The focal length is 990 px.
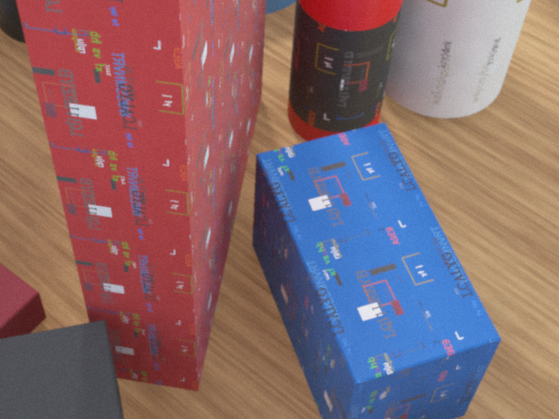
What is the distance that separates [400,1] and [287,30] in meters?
0.138

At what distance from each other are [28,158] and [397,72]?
0.214 m

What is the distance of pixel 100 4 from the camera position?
27.6cm

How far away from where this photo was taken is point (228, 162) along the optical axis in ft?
1.497

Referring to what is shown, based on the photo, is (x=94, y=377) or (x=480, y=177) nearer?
(x=94, y=377)

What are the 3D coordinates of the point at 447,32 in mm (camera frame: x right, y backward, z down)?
(88, -521, -93)

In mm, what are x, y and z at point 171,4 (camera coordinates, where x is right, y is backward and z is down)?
(-30, -272, -57)

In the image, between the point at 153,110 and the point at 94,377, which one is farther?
the point at 94,377

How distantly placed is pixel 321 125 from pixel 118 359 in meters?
0.179

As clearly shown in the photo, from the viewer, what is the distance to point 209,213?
1.351 feet

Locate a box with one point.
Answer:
(368,283)

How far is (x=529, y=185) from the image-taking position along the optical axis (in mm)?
557

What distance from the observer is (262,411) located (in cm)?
47.1

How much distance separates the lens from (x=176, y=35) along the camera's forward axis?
0.282m

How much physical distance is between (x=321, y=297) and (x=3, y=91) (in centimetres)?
26.6

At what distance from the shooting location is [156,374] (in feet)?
1.528

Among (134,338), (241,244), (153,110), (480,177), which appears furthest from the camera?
(480,177)

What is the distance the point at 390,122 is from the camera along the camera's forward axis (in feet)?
1.902
